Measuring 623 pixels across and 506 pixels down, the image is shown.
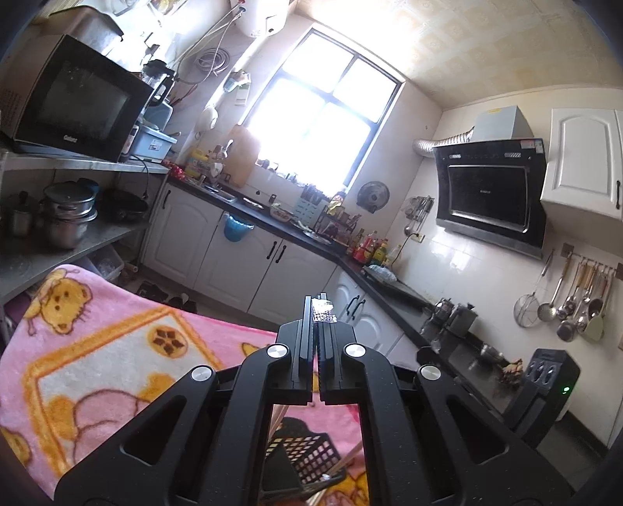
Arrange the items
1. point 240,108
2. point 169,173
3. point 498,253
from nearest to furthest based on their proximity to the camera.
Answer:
point 498,253 → point 169,173 → point 240,108

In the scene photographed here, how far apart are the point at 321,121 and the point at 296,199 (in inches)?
31.47

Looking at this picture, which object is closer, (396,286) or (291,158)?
(396,286)

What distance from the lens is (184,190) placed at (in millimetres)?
1305

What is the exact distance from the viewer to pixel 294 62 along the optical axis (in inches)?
72.06

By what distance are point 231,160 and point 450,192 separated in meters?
1.677

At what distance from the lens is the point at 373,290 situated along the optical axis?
1.150m

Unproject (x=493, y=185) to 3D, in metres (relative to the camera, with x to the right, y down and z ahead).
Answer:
(1.032, -0.356, 1.031)

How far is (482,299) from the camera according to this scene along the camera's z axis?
1090 mm

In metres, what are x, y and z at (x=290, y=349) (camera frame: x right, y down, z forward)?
(-0.008, 0.038, 0.084)

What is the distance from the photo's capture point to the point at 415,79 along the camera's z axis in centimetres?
190.4

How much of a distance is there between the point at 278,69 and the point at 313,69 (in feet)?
1.146

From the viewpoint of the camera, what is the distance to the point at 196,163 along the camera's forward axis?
5.394ft

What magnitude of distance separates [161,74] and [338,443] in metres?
1.329

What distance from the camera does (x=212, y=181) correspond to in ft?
5.301

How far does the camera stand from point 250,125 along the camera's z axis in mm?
1885

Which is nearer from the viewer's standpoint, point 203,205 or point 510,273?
point 510,273

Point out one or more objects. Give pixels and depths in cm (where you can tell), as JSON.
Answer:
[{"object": "black perforated basket", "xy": [308, 455]}, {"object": "pink cartoon blanket", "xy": [97, 350]}, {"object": "range hood", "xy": [491, 195], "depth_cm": 107.0}]
